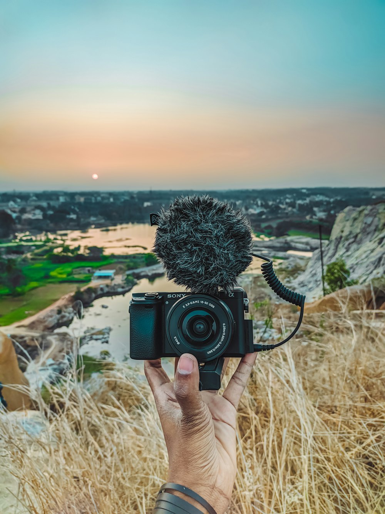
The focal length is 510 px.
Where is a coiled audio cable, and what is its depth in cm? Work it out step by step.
Pixel: (283, 295)
Opposite edges: (270, 259), (284, 342)
Size in the image = sqrt((284 - 270)^2 + (342 - 259)^2) = 84 px
Actual size ≈ 8.5 cm
Depth = focal length * actual size / size in the image = 510 * 8.5 / 84 = 51.6 cm
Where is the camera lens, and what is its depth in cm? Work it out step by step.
Pixel: (200, 326)
Opposite edges: (166, 319), (232, 334)
Size in the image = sqrt((232 - 166)^2 + (334 - 319)^2) = 68 px
Actual size ≈ 6.5 cm
Depth = focal length * actual size / size in the image = 510 * 6.5 / 68 = 48.8 cm
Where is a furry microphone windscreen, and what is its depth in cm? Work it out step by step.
Pixel: (203, 244)
Opposite edges: (170, 206), (235, 284)
Size in the image = sqrt((235 - 170)^2 + (284 - 206)^2) = 102 px
Actual size ≈ 9.5 cm
Depth = focal length * actual size / size in the image = 510 * 9.5 / 102 = 47.5 cm
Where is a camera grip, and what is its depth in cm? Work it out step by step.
Pixel: (146, 332)
Opposite edges: (146, 305), (146, 359)
Size in the image = 359 - 305 = 54 px
Actual size ≈ 5.5 cm
Depth = focal length * actual size / size in the image = 510 * 5.5 / 54 = 51.9 cm
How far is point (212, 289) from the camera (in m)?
0.485
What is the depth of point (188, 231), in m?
0.468
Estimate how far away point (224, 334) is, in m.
0.486
